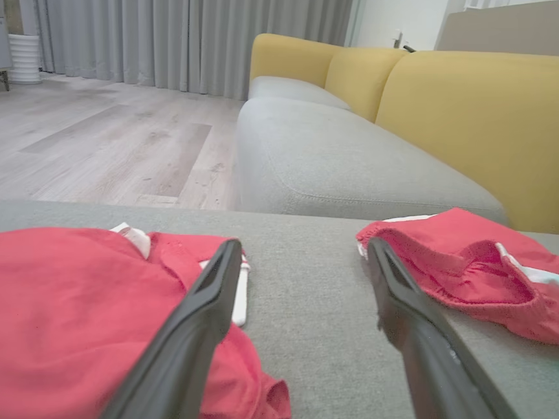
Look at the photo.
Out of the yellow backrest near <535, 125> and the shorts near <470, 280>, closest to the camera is the shorts.
